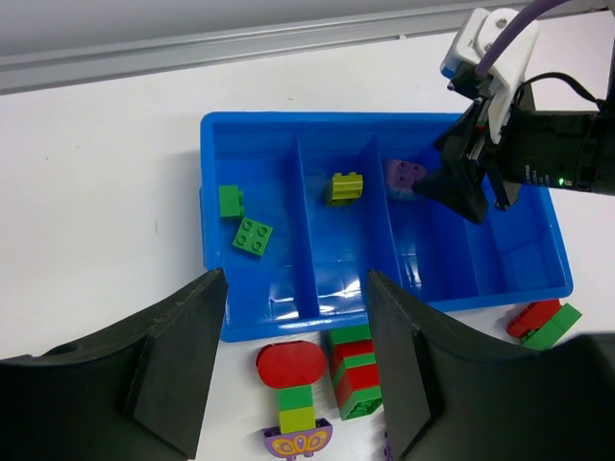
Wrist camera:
- Would a block dropped immediately to the image-left of the small green studded brick seen at (253, 235) crowd the space between the small green studded brick seen at (253, 235) and the purple brick seen at (402, 173)?
- No.
- An arm moving in from the image's left side grabs the first object it reaches horizontally. Which is it, the purple brick seen at (402, 173) or the small green studded brick seen at (253, 235)?
- The small green studded brick.
